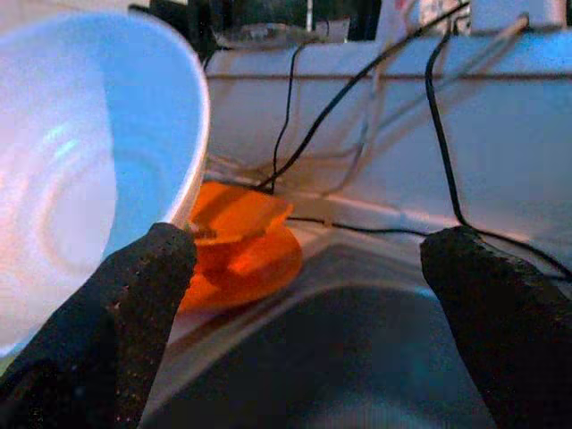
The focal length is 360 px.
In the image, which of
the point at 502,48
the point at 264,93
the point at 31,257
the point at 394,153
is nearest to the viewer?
the point at 31,257

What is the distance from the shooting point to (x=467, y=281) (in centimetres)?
8.4

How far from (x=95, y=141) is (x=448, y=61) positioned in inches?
12.85

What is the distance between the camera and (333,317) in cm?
35.6

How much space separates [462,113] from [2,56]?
37.5cm

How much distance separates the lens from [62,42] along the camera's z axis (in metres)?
0.181

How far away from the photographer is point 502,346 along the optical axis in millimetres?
72

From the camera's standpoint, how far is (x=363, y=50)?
398mm

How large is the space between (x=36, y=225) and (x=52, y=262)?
0.083ft

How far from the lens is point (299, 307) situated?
0.335m

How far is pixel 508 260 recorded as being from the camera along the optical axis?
0.075 metres

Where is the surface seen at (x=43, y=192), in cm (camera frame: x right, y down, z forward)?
(-12.5, -1.2, 18.5)

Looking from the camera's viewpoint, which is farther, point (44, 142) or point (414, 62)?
point (414, 62)

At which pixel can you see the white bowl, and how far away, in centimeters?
(81, 171), 19.8 centimeters

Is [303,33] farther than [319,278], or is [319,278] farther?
[303,33]

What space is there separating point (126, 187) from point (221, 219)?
0.819 feet

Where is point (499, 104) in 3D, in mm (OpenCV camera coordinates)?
(211, -108, 343)

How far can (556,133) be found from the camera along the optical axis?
324 mm
